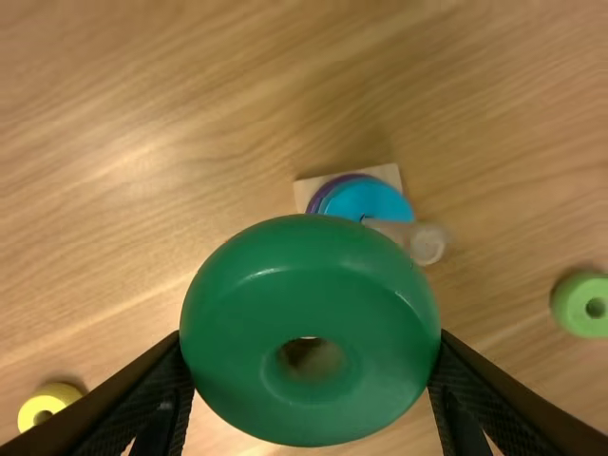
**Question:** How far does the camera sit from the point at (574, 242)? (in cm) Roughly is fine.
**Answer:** Roughly 31 centimetres from the viewpoint.

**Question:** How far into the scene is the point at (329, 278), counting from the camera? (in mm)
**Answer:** Its depth is about 74 millimetres.

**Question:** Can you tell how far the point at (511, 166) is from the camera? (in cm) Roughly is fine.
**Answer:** Roughly 31 centimetres.

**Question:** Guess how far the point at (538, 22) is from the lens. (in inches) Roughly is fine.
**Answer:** Roughly 12 inches.

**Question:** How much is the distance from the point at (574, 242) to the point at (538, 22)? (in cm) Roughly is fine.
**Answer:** approx 19 centimetres

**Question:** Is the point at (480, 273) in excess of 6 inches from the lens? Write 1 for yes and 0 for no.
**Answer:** 1

